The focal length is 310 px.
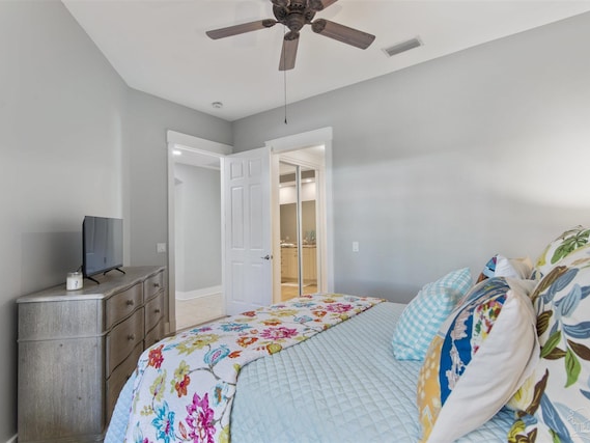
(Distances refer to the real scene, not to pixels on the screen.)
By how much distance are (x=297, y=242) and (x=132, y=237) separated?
2.87 meters

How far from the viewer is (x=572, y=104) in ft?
7.78

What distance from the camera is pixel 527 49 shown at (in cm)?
253

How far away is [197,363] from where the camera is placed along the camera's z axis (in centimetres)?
123

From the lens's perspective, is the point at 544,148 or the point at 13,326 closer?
the point at 13,326

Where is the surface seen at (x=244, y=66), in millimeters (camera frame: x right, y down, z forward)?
(-502, -1521, 3030)

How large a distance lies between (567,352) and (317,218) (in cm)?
463

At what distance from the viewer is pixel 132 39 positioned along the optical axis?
2576 millimetres

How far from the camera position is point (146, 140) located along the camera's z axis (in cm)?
360

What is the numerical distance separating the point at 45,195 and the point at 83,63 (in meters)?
1.19

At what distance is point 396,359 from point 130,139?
3466mm

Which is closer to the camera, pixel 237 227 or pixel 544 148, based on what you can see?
pixel 544 148

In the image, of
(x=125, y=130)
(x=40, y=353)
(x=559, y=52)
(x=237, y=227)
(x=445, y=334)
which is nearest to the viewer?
(x=445, y=334)

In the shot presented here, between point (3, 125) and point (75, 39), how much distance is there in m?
1.09

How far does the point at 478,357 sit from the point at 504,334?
0.08 metres

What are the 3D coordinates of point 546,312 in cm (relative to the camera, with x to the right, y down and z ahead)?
(65, 23, 80)

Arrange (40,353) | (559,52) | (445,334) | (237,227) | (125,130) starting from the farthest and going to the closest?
(237,227) > (125,130) > (559,52) > (40,353) > (445,334)

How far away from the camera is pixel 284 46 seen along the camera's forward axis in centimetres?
215

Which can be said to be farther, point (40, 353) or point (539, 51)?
point (539, 51)

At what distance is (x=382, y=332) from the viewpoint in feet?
5.21

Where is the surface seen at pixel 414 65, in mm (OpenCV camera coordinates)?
(1180, -1542, 3061)

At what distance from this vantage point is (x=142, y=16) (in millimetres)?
2279

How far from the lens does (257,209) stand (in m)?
4.14
